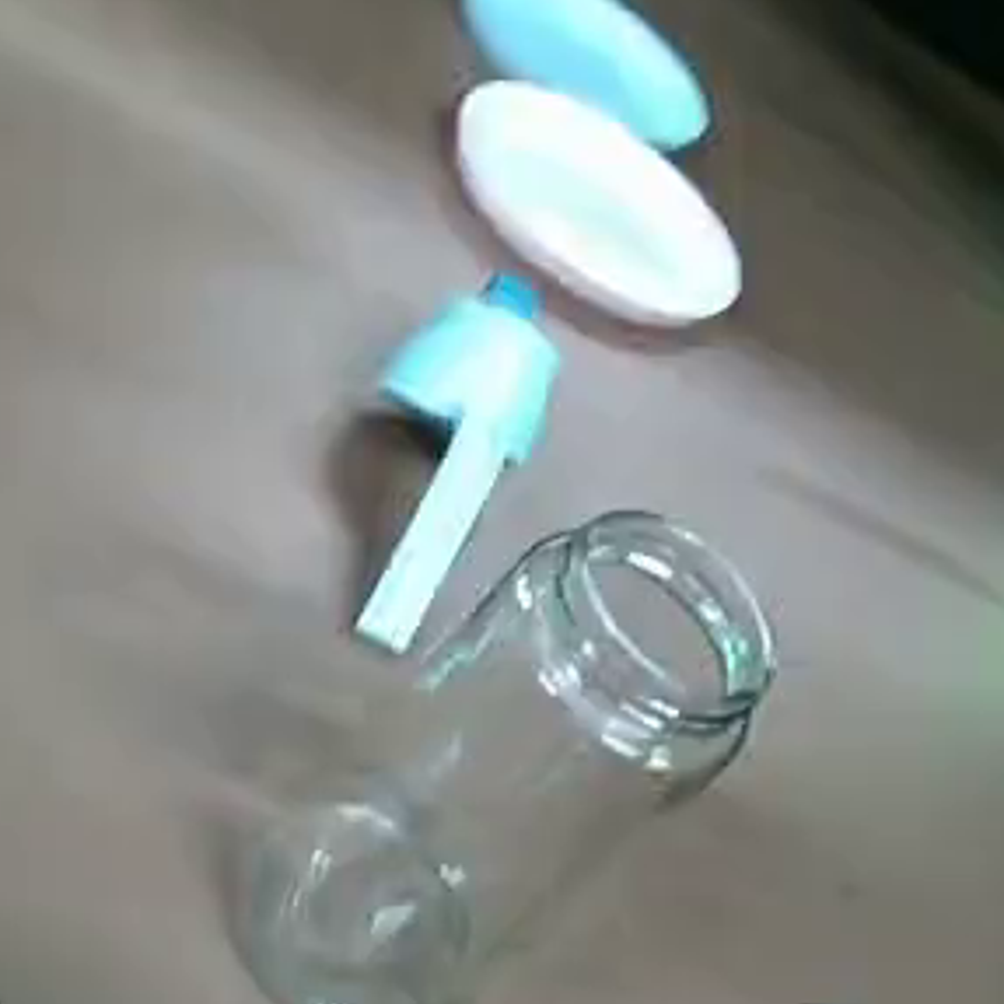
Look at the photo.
the jar_width	6.7 centimetres
3D distance between the light-blue round lid at <540, 19> and the jar at <596, 690>	70.6 centimetres
